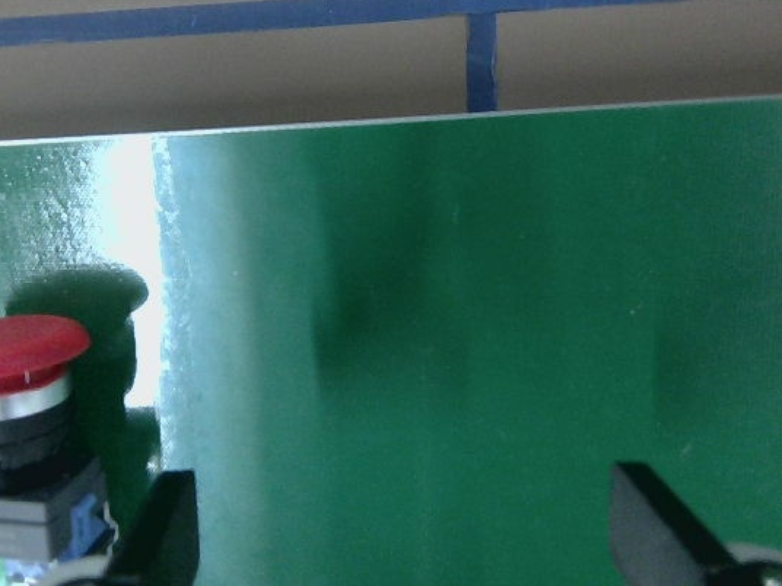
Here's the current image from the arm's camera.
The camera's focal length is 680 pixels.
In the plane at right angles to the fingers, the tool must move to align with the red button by 9.3cm left and 2.8cm up.
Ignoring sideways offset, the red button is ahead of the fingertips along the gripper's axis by 0.8cm.
